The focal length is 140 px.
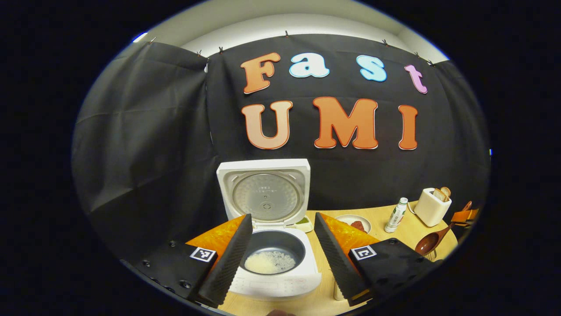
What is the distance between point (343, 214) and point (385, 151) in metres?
0.474

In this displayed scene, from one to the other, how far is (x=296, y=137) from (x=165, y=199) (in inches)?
33.30

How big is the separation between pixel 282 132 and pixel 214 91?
68.6cm

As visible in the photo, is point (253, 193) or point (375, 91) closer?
point (253, 193)

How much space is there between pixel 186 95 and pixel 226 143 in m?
0.520

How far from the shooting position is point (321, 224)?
0.396 feet

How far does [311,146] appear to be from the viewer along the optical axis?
2.526 ft

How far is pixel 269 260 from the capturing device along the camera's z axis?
0.361 metres

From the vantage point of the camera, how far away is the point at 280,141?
32.56 inches

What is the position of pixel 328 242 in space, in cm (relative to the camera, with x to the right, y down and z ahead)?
(4.0, 7.7, 9.3)

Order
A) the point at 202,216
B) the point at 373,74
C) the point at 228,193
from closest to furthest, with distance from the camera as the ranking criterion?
the point at 228,193 → the point at 373,74 → the point at 202,216

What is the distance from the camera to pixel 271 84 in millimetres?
766

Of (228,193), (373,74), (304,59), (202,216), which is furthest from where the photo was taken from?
(202,216)

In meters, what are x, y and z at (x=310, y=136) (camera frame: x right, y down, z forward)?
(0.164, -0.150, 0.761)

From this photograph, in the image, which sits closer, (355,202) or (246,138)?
(355,202)

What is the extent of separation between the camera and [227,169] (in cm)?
33.6

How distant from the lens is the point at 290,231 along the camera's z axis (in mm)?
399

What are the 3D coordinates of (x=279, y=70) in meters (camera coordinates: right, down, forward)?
(-0.008, -0.652, 0.725)

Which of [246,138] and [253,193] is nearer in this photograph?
[253,193]

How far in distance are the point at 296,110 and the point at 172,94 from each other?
2.582 feet

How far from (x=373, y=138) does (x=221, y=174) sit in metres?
0.759

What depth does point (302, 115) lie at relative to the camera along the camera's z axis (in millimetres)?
747

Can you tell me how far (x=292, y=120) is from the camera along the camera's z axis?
0.771 m
